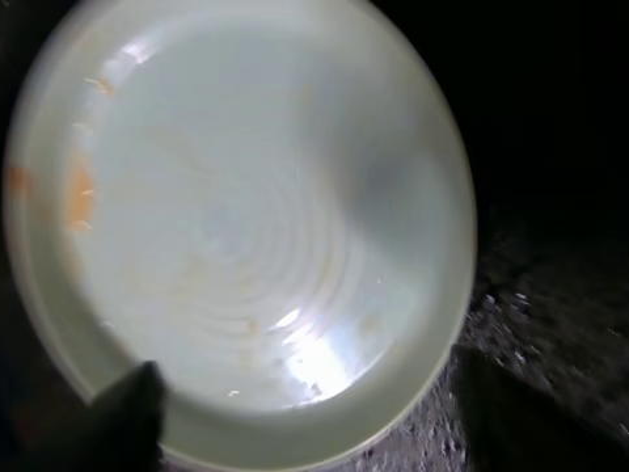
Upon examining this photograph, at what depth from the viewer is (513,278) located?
5.52 inches

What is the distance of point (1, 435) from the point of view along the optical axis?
231 mm

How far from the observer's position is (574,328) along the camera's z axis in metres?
0.137

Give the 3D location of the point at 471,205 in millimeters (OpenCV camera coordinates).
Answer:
(51, -10, 140)

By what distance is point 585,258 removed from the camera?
0.436ft

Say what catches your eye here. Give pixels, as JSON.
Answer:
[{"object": "mint plate", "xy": [239, 223]}]

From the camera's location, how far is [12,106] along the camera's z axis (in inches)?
7.76

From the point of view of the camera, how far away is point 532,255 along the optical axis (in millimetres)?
137

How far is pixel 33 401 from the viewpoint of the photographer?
0.723 feet

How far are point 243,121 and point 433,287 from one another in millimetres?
90

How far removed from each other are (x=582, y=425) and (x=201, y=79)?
176 millimetres

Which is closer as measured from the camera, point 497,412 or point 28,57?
point 497,412

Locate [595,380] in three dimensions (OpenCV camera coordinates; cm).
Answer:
(8.9, 4.6, 13.7)

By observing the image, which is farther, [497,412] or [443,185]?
[443,185]

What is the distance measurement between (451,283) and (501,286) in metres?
0.016

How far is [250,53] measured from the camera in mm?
149

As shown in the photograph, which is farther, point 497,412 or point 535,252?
point 535,252

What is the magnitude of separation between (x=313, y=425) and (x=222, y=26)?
0.153m
